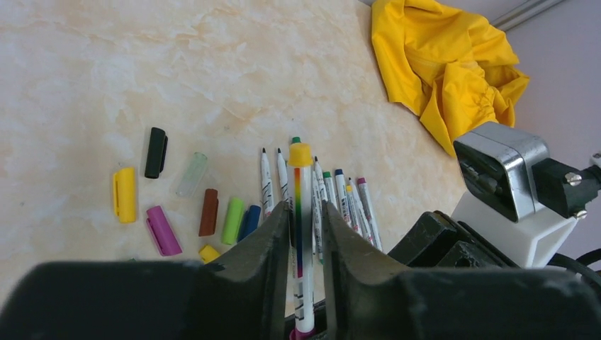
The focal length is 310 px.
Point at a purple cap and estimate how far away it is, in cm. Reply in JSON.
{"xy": [159, 227], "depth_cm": 23.7}
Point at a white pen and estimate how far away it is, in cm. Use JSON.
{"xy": [266, 173], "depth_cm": 31.3}
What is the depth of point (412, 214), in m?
0.463
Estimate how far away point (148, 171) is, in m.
0.243
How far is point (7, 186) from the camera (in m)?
0.196
